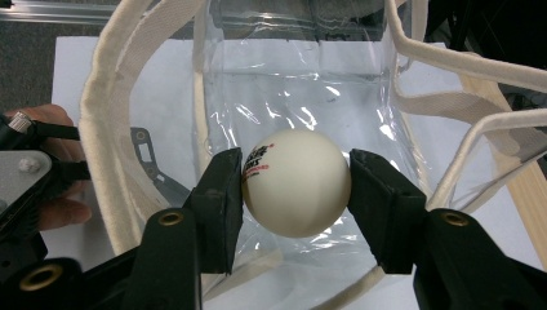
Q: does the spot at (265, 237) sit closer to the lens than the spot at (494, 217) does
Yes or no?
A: Yes.
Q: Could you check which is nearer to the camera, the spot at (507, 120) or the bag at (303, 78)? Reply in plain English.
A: That's the spot at (507, 120).
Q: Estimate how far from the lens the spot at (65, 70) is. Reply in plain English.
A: Its depth is about 29.0 cm.
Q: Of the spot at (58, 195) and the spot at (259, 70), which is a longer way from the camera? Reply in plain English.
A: the spot at (259, 70)
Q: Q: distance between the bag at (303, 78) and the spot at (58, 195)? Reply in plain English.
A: It's about 26.5 cm.
